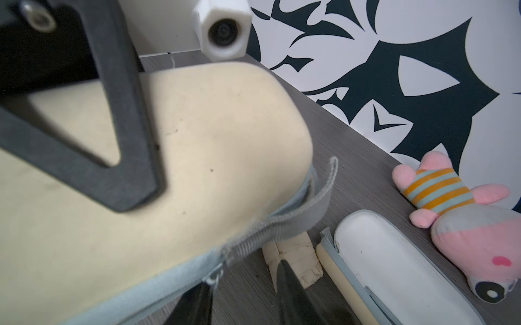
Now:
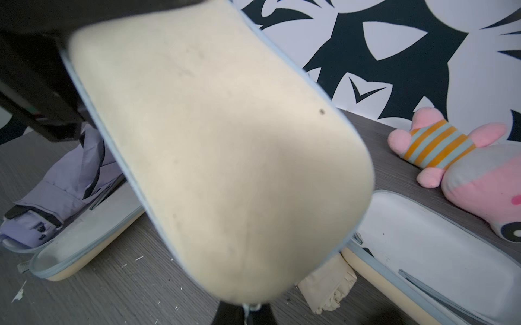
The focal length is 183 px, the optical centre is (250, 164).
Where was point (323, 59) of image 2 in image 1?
[353, 81]
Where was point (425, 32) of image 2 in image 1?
[457, 82]
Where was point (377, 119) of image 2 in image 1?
[390, 152]
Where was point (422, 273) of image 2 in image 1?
[386, 296]
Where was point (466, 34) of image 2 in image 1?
[497, 94]
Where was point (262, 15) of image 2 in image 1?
[307, 23]
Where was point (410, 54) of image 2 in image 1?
[438, 98]
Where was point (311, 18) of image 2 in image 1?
[352, 38]
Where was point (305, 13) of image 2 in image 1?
[348, 32]
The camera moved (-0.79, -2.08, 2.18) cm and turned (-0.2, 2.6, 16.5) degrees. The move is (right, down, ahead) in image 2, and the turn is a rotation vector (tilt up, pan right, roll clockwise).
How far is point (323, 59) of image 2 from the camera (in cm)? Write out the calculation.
Same point in image 1: (353, 81)
Lens distortion: small, but non-square pixels can throw off triangulation
Estimated depth: about 47.4 cm
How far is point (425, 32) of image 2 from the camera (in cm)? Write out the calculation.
Same point in image 1: (457, 82)
Lens distortion: small, but non-square pixels can throw off triangulation
Estimated depth: about 35.4 cm
